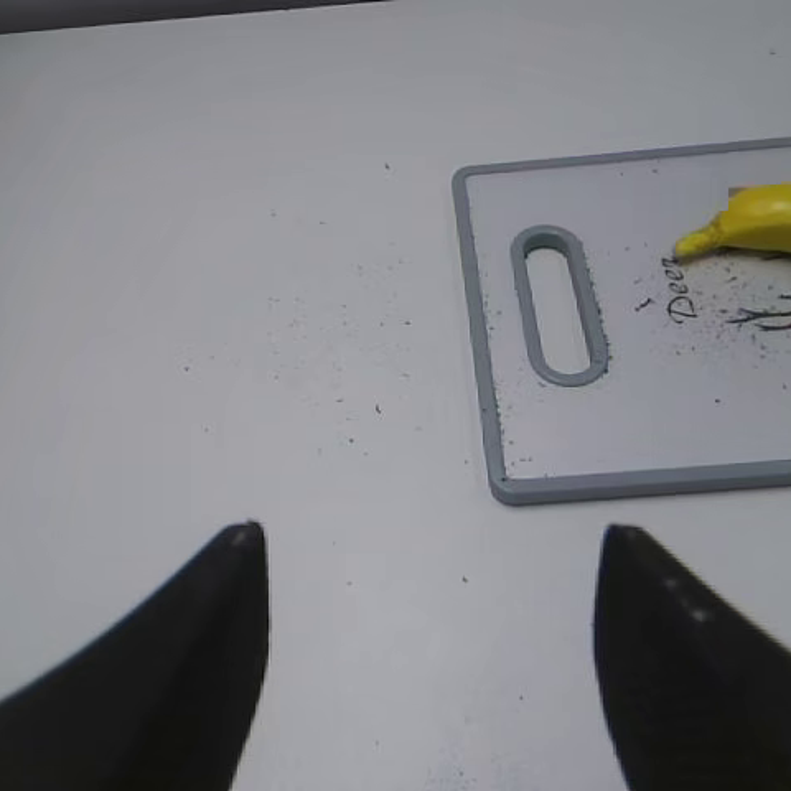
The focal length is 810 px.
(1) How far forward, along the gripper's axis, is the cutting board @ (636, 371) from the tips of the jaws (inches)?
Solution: 11.0 inches.
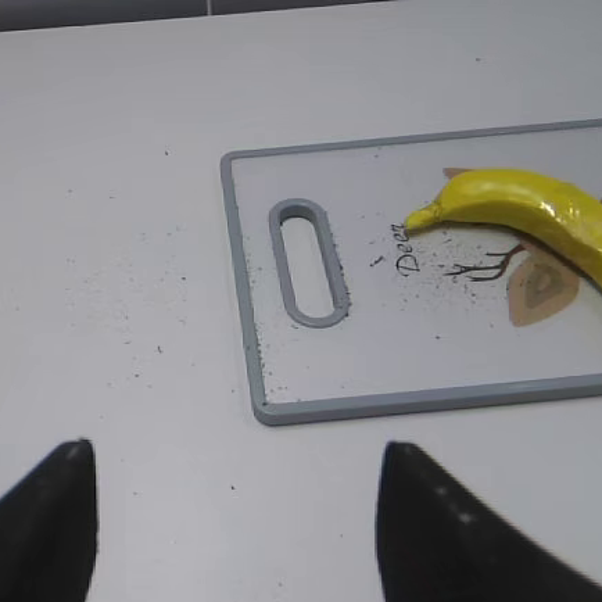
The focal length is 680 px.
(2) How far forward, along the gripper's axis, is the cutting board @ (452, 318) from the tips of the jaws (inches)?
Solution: 11.1 inches.
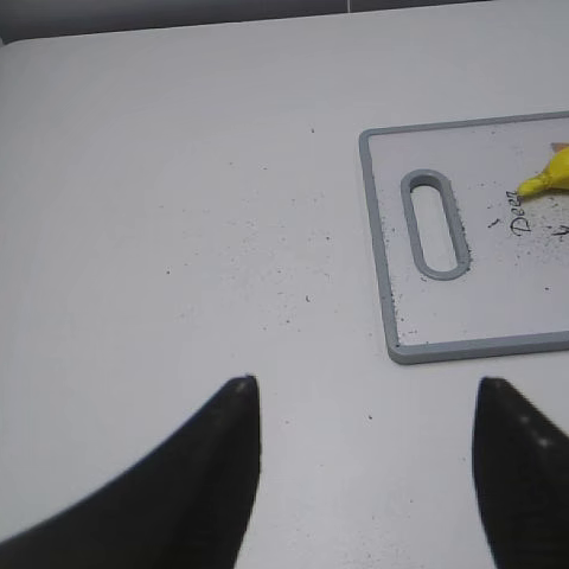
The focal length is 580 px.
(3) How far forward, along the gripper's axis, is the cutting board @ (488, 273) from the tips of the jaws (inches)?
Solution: 11.1 inches.
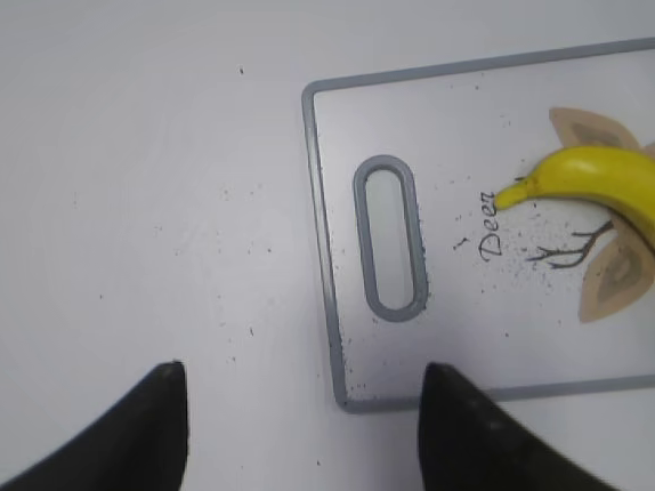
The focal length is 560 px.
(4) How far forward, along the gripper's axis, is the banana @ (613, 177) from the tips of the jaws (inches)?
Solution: 9.0 inches.
